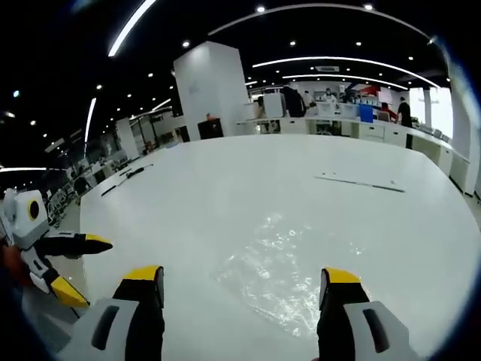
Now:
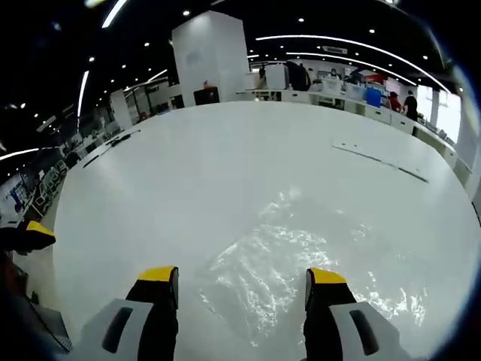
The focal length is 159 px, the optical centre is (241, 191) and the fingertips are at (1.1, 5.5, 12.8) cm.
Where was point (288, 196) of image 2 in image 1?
[278, 218]
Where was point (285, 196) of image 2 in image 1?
[275, 218]
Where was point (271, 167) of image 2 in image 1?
[265, 197]
